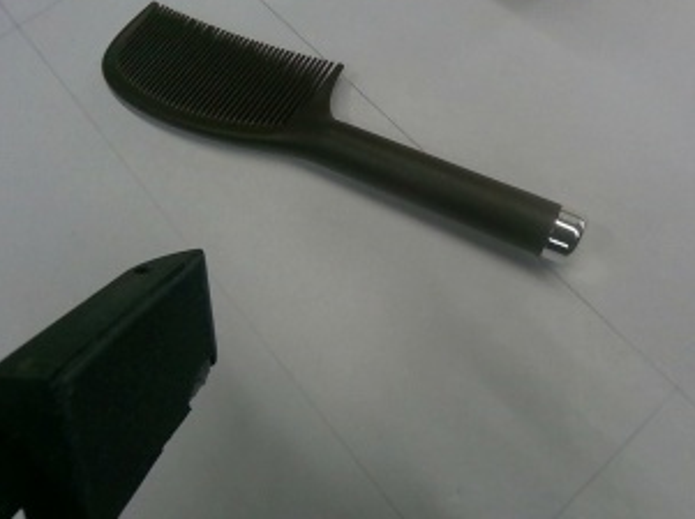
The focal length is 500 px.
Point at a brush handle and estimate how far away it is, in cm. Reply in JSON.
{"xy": [497, 208], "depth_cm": 16.8}
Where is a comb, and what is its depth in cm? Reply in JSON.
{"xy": [225, 86], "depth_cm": 20.6}
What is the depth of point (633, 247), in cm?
18.1
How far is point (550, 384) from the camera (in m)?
0.167
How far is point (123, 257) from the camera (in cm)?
19.1
